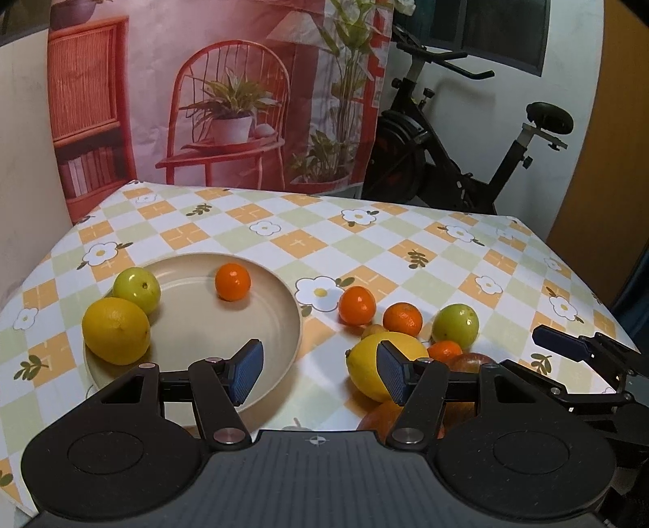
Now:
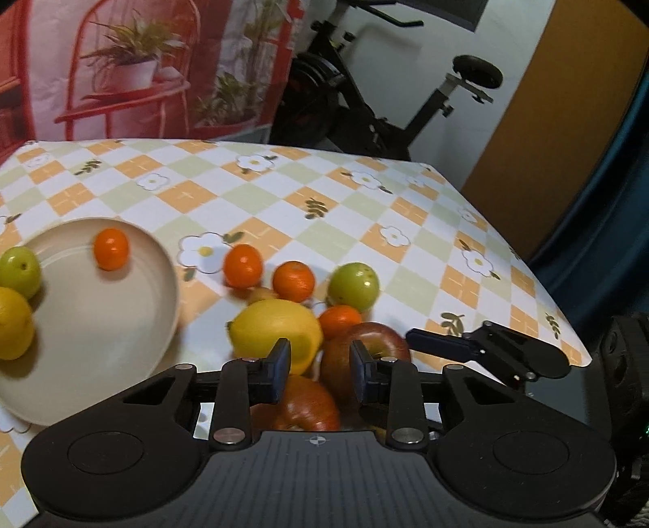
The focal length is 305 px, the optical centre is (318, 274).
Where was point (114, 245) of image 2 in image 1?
[237, 278]
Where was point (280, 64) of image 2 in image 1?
[367, 123]
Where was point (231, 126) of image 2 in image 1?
[325, 183]
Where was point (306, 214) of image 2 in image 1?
[410, 264]
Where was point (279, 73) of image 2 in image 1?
[367, 132]
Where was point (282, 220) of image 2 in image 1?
[388, 269]
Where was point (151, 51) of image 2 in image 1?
[247, 107]
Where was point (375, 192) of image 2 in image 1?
[469, 244]
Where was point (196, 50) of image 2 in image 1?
[288, 108]
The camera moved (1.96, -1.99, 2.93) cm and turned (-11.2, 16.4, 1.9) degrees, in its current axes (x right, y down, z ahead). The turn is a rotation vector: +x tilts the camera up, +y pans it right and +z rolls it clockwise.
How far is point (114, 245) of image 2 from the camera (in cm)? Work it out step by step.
Same point in image 1: (237, 278)
Lens distortion: too large to triangulate
Depth by eye ≈ 21.3 cm
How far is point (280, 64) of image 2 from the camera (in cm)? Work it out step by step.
Same point in image 1: (367, 123)
Lens distortion: too large to triangulate
Depth by eye ≈ 104.6 cm
